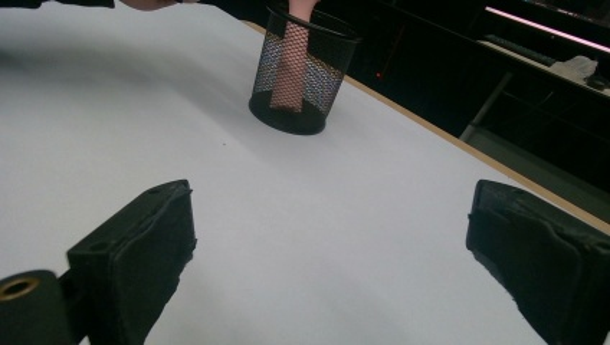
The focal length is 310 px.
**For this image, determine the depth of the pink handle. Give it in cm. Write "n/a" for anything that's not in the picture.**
27.0

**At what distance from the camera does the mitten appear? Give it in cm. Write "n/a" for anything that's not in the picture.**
n/a

